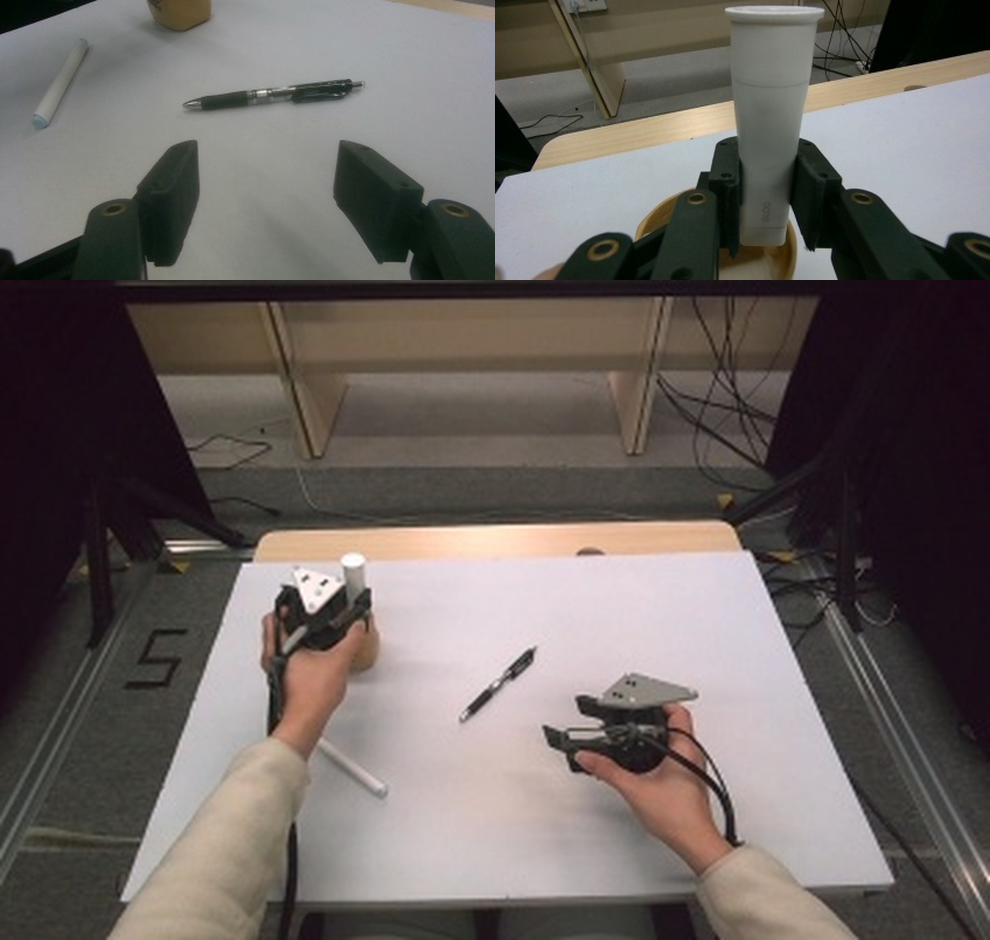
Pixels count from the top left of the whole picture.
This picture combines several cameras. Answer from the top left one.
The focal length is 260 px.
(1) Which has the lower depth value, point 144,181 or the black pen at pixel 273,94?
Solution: point 144,181
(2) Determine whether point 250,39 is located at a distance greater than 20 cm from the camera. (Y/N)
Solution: Y
